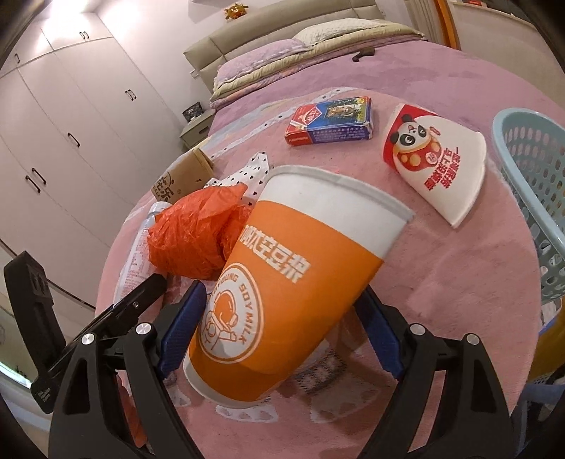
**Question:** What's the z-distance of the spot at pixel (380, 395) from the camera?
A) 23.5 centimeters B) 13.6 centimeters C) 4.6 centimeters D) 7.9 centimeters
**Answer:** D)

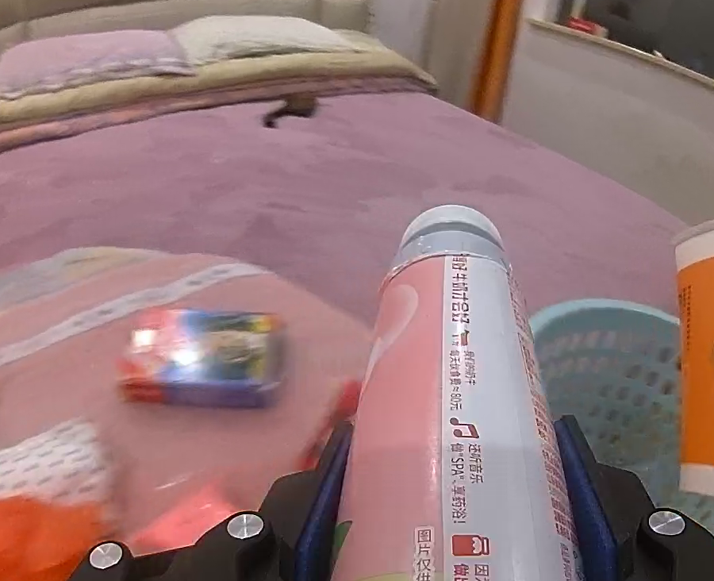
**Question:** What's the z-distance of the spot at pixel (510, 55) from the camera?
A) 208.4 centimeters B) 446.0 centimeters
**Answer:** A)

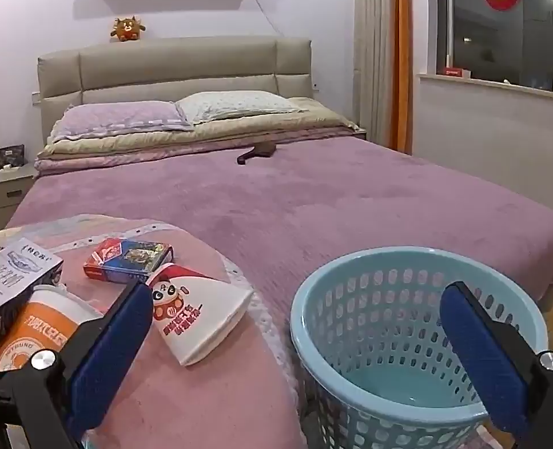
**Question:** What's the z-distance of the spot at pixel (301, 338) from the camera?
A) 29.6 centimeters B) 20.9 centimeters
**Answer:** A)

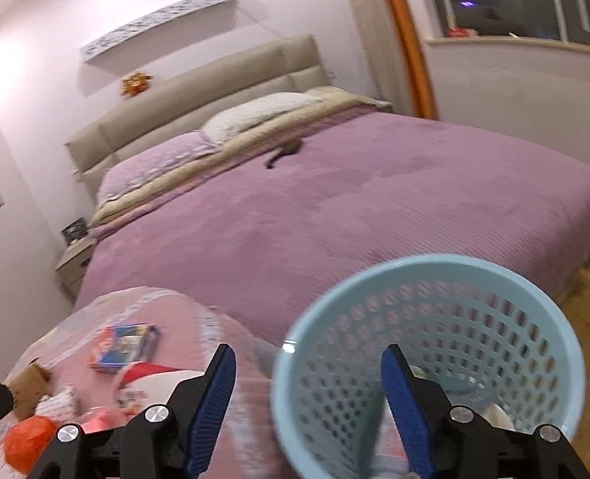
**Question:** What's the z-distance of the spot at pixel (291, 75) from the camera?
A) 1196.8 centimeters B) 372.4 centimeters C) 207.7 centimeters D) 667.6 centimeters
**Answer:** C)

